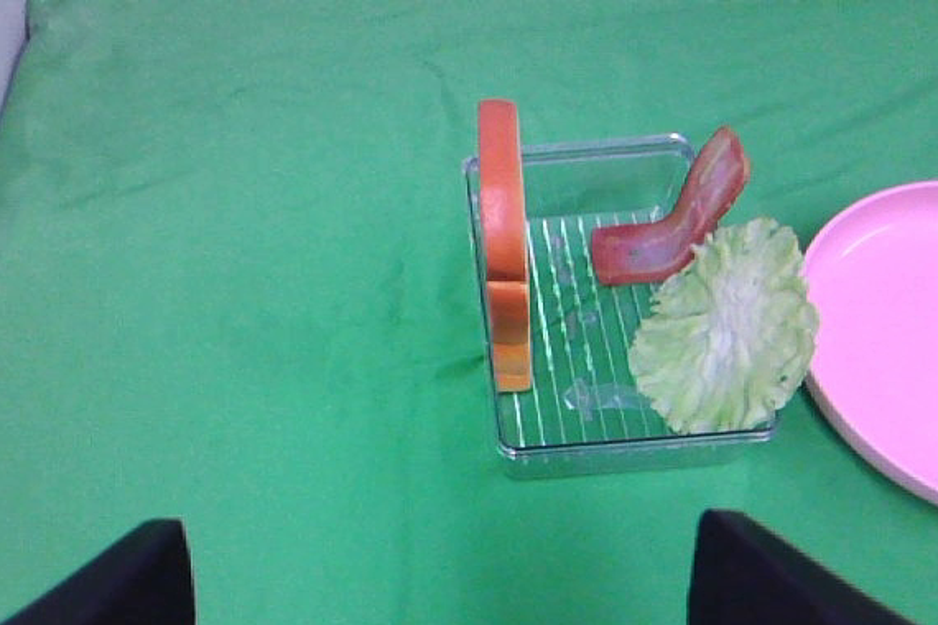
Moving the lettuce which way, right or left, would make it more off-centre in the picture?
Options: right | left
right
After a horizontal flip of this photo, the lettuce would be on which side of the gripper: left or right?
Options: left | right
left
